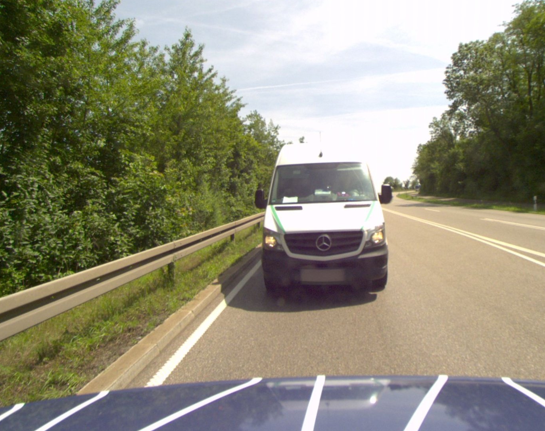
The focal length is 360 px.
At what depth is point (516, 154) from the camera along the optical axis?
34930 millimetres

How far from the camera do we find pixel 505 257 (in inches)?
313

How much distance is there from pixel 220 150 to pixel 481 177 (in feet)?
141

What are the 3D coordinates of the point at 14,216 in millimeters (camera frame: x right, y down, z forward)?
(-4723, -20, 7547)

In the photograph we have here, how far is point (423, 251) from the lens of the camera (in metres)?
9.36

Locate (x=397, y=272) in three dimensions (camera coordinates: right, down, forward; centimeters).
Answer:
(261, 116, 716)

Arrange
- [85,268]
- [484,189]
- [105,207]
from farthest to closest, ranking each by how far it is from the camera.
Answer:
[484,189], [105,207], [85,268]

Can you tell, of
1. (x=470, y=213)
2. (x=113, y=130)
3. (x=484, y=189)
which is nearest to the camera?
(x=113, y=130)

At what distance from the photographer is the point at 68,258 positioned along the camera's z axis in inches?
277

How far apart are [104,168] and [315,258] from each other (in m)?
8.12

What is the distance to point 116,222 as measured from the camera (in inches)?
346

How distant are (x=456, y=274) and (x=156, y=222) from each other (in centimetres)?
692

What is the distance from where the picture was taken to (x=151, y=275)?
5390 millimetres

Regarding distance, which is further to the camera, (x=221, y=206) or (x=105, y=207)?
(x=221, y=206)

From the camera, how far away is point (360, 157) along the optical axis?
676 cm

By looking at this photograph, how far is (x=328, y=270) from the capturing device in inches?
198

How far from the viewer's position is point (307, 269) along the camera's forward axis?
5.11 m

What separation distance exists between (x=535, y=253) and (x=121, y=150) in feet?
35.3

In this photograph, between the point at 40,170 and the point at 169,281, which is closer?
the point at 169,281

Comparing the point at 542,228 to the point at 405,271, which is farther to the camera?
the point at 542,228

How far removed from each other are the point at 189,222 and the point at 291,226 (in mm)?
6190

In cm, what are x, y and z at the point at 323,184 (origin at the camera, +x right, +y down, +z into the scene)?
(107, -62, 707)

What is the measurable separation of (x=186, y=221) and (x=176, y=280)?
6.12 metres
